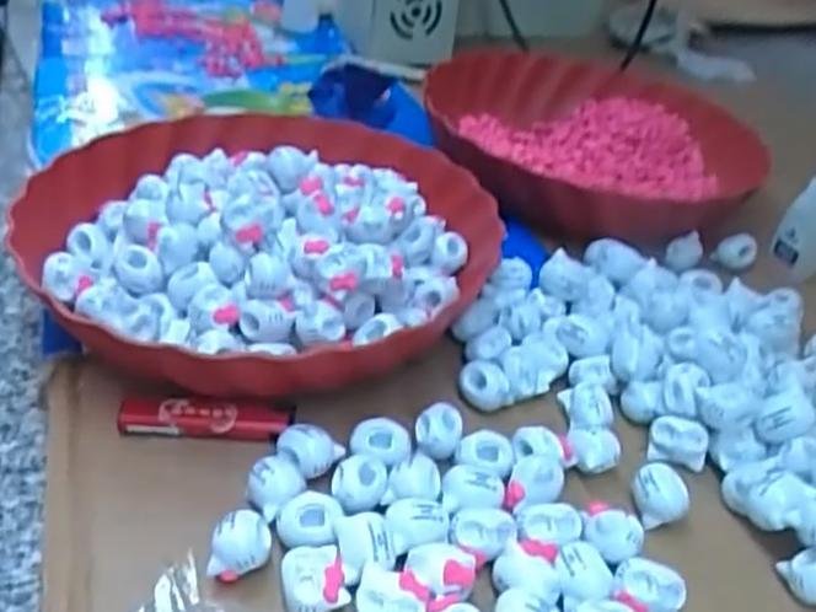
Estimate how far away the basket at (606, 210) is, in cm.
61.1
